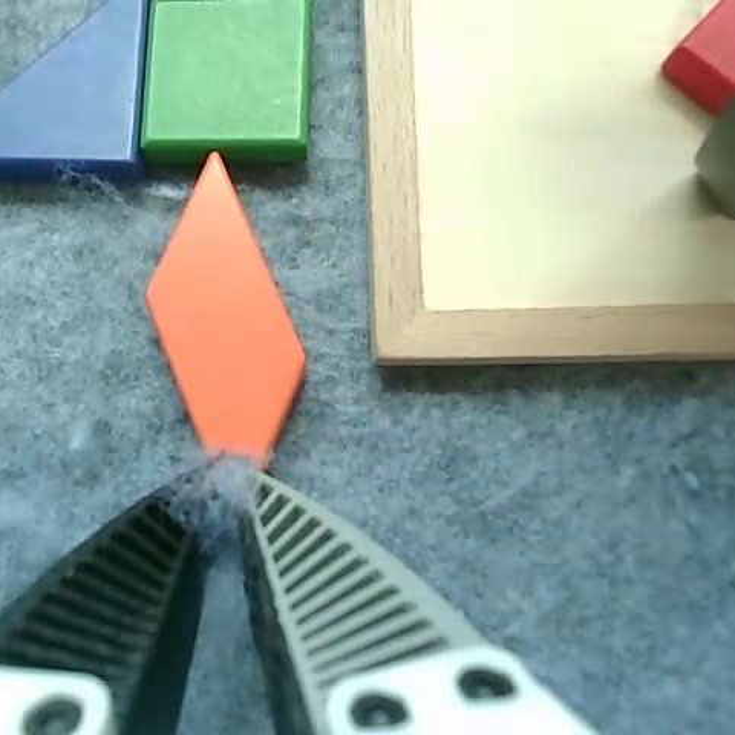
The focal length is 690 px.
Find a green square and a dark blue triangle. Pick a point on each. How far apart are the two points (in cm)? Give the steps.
Green square: at (228, 60), depth ≈ 14.3 cm
Dark blue triangle: at (65, 118), depth ≈ 14.4 cm
Difference in the image plane ≈ 3.6 cm
Depth difference = 14.4 − 14.3 = 0.1 cm
Distance = √(difference in the image plane² + depth difference²) = √(3.6² + 0.1²) = 3.6 cm
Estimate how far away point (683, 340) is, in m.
0.13
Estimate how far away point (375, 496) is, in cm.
13.5
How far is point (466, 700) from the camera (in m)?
0.07
